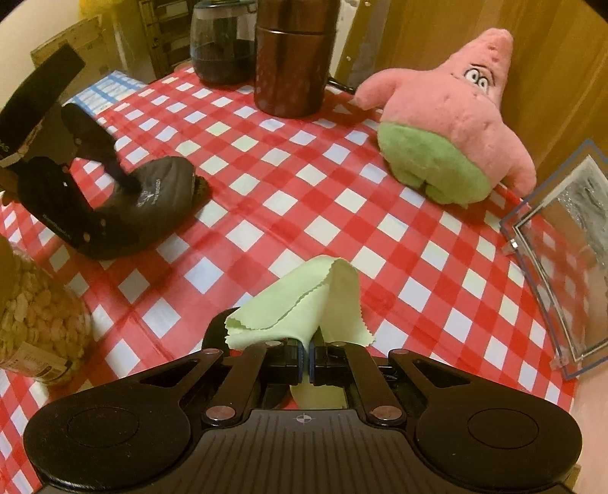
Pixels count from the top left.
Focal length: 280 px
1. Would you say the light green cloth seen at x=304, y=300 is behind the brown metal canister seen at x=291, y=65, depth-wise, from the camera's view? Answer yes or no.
no
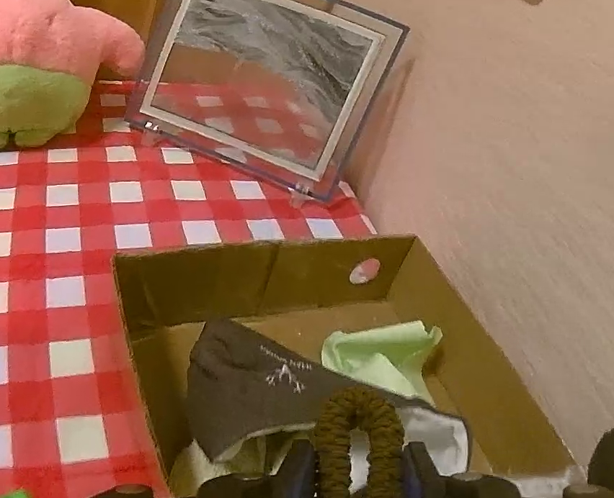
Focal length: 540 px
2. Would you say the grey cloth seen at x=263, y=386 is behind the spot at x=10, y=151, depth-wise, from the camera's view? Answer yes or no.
no
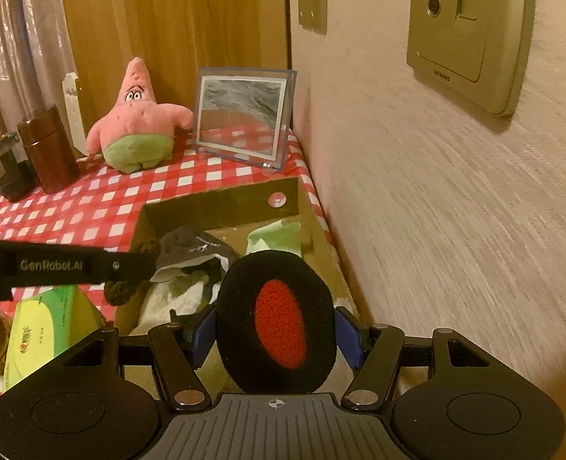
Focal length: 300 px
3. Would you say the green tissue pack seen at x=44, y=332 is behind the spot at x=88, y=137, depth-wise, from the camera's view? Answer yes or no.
no
